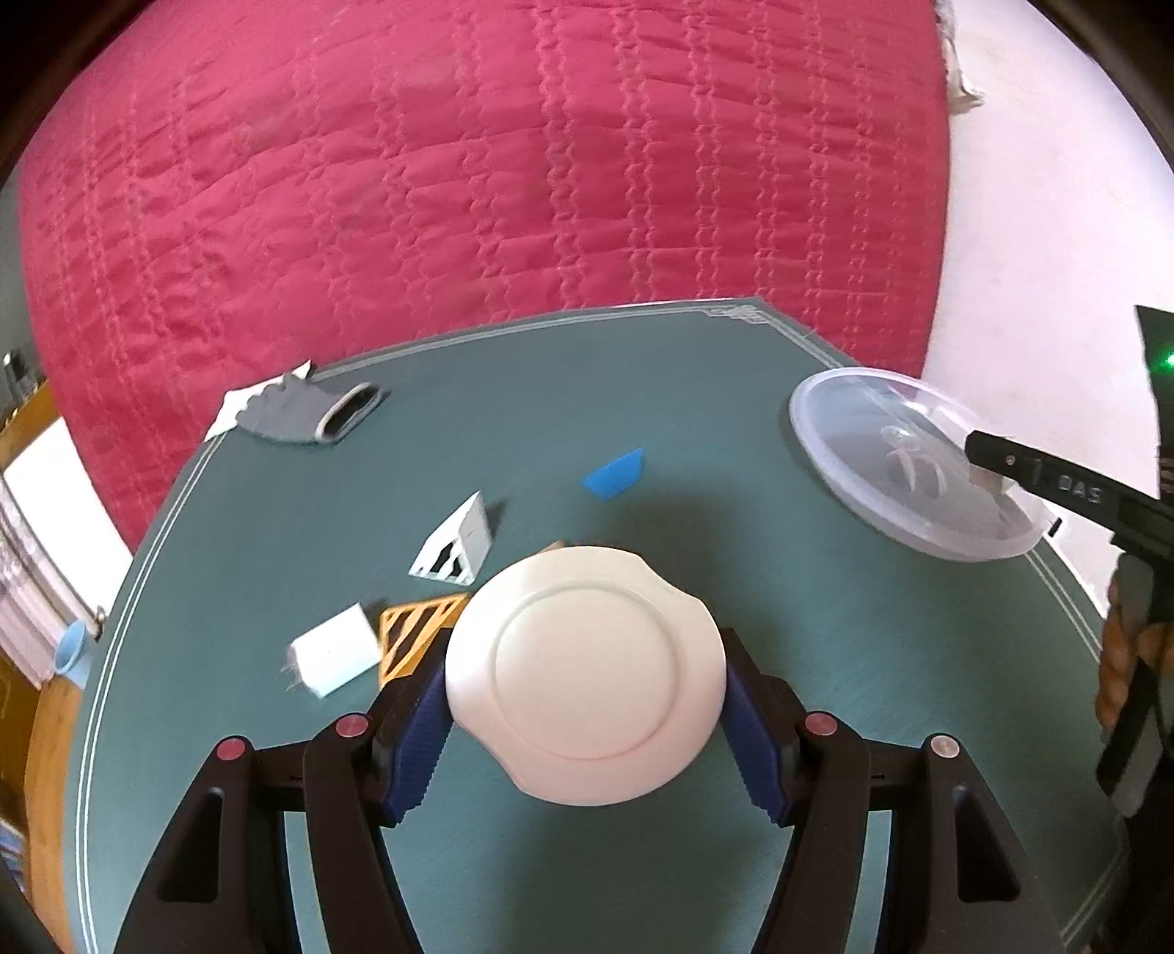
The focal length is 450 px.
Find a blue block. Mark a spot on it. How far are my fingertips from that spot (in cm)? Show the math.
Where the fingertips would meet: pixel (590, 633), depth ≈ 13.1 cm
Blue block: pixel (613, 478), depth ≈ 27.4 cm
Forward = object depth - fingertip depth = 27.4 - 13.1 = 14.3 cm
Right of the fingertips ≈ 1.4 cm
Down from the fingertips ≈ -5.7 cm
Straight-line distance = √(forward² + right² + down²) = √(14.3² + 1.4² + (-5.7)²) = 15.5 cm
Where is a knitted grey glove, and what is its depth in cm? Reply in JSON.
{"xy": [291, 412], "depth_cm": 37.5}
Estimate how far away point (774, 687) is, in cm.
8.6
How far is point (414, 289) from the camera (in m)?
0.487
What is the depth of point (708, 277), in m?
0.571
